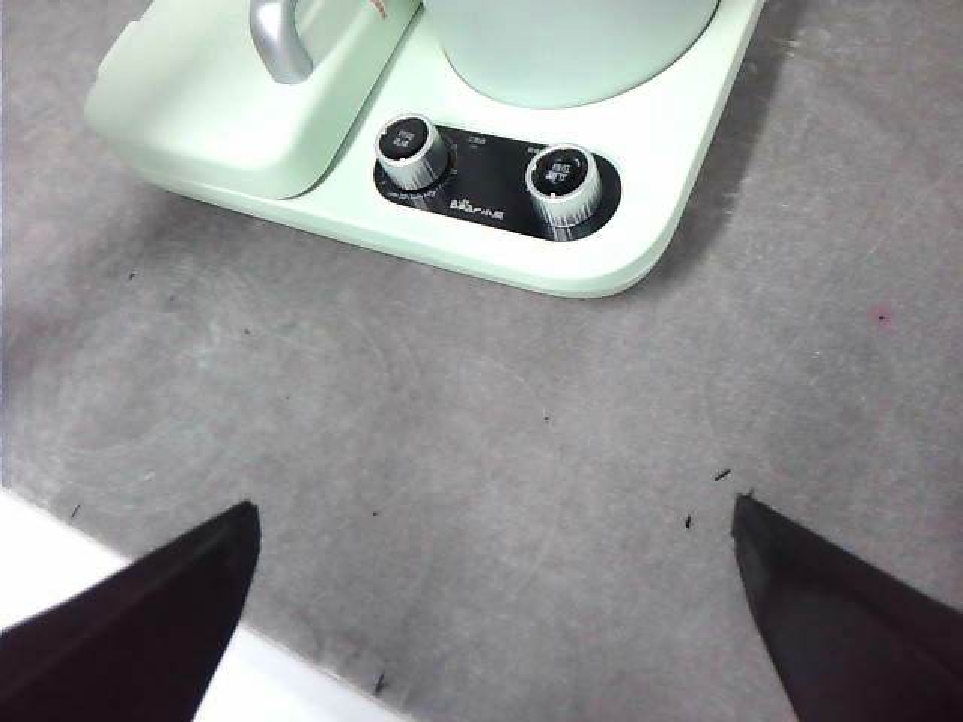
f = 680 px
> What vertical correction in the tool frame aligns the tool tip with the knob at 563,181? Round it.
Up: 4 cm.
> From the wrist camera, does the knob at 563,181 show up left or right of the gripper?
Right.
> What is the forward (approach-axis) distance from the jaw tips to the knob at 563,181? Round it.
21 cm.
